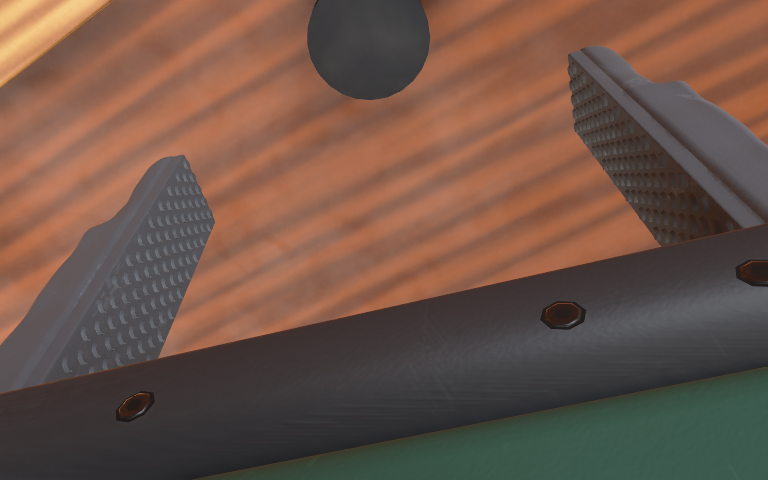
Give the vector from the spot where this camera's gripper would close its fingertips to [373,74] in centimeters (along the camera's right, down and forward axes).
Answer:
(-0.4, -4.8, 10.7)

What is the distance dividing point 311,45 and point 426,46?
0.052m

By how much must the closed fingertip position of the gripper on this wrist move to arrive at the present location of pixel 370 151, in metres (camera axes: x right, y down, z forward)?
(-0.006, -0.022, 0.177)

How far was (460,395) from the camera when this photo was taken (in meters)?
0.063

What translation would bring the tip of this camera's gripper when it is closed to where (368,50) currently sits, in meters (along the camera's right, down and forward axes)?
(-0.006, -0.057, 0.101)

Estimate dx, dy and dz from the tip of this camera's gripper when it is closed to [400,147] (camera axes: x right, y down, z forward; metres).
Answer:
(0.011, -0.024, 0.176)

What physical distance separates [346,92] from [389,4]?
0.045 m

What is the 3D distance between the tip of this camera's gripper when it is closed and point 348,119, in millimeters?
172

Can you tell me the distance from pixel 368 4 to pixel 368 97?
0.043 m

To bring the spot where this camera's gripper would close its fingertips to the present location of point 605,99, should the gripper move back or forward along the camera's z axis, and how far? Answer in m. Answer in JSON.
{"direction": "back", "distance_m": 0.040}

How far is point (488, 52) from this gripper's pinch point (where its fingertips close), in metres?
0.174

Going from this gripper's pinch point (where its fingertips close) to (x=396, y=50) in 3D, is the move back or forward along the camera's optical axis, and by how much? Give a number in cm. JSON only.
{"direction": "forward", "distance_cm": 10.1}

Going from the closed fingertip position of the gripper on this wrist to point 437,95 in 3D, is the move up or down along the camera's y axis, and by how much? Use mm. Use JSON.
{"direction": "up", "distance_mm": 50}

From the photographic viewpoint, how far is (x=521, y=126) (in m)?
0.354

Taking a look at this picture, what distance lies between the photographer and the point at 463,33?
0.327 m

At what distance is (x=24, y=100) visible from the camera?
0.341 meters

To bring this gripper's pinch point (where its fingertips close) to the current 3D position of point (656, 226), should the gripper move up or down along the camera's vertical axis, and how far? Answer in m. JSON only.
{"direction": "down", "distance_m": 0.025}

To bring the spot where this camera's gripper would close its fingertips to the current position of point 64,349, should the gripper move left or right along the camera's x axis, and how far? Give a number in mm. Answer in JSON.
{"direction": "left", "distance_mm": 55}

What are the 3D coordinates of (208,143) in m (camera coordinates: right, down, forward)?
(-0.099, -0.054, 0.356)

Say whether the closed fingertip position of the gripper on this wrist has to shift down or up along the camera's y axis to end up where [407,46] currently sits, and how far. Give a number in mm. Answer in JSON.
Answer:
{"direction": "up", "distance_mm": 59}
